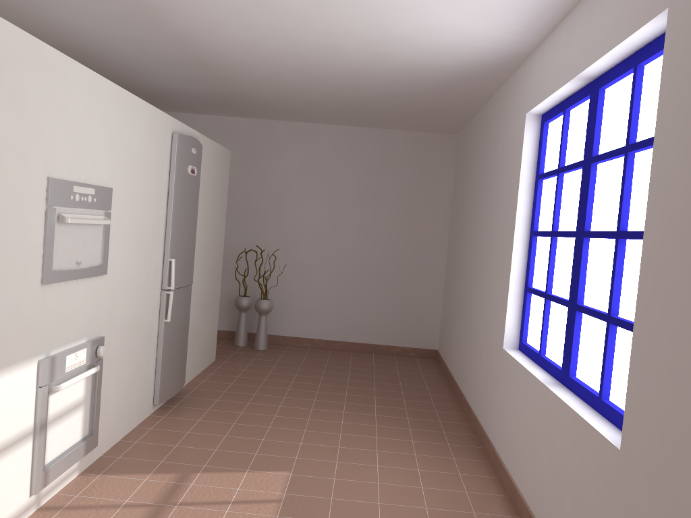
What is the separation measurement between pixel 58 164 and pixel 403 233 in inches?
177

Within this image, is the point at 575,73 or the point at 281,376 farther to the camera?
the point at 281,376

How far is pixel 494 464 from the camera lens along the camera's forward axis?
358cm

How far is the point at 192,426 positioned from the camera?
3.88 meters

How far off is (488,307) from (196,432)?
6.98 feet

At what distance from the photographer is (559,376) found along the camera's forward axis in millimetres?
2892

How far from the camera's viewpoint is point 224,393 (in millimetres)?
4670

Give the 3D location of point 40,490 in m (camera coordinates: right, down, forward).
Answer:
(-1.34, 1.02, 2.62)

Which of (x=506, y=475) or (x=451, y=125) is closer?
(x=506, y=475)

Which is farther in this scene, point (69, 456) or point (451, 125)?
point (451, 125)

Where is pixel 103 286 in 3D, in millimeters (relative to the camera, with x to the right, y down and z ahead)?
(-1269, 143, 3139)

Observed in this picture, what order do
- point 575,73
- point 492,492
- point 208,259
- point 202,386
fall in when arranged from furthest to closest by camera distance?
1. point 208,259
2. point 202,386
3. point 492,492
4. point 575,73

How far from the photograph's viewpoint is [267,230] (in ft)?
22.0

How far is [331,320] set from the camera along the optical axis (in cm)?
673

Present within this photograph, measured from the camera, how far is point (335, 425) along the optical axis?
4123 mm

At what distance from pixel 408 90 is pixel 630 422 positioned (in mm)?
3437

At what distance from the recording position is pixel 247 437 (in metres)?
3.77

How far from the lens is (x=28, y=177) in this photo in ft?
7.76

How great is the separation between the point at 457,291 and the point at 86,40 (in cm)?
369

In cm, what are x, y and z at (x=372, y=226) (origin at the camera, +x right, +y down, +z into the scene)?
(30, -36, 666)

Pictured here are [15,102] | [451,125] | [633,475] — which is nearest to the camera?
[633,475]

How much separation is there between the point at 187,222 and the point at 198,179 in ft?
1.35

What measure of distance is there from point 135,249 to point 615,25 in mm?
2723
